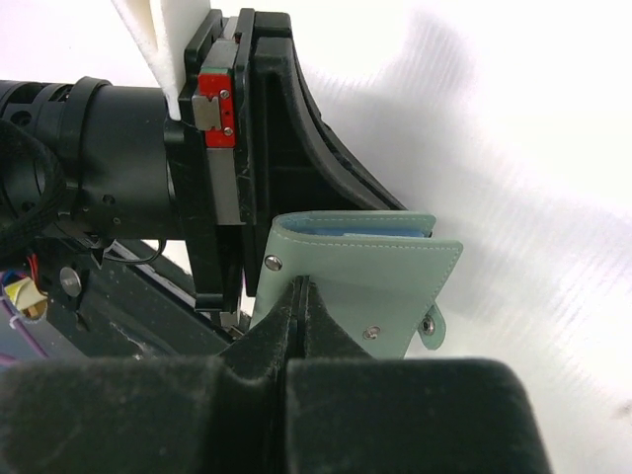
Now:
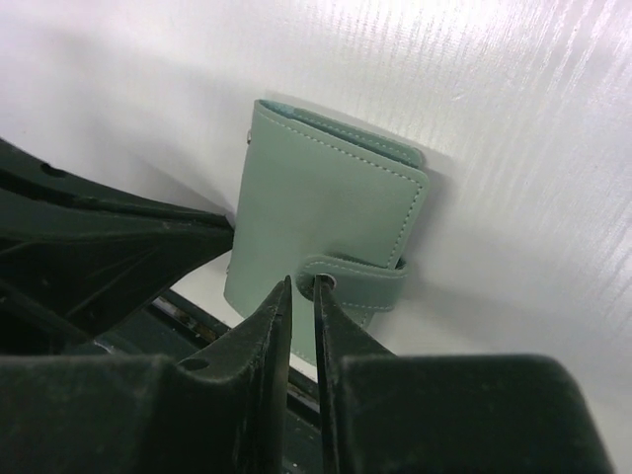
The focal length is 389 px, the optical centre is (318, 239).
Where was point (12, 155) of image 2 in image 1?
moved
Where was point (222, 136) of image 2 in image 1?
hidden
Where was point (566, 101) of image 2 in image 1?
[557, 199]
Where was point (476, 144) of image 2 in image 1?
[496, 218]
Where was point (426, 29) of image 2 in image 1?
[471, 138]
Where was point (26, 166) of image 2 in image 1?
moved
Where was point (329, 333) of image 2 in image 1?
on the gripper
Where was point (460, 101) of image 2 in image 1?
[488, 188]
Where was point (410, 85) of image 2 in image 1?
[454, 172]
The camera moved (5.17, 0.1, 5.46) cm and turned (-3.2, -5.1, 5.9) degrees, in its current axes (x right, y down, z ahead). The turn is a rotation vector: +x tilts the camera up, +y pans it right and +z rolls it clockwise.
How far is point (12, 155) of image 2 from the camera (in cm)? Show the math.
In image 1: it moved, so can't triangulate
Depth by eye: about 14.6 cm
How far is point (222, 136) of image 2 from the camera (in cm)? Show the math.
In image 1: hidden, so can't triangulate
Depth by eye: about 18.7 cm
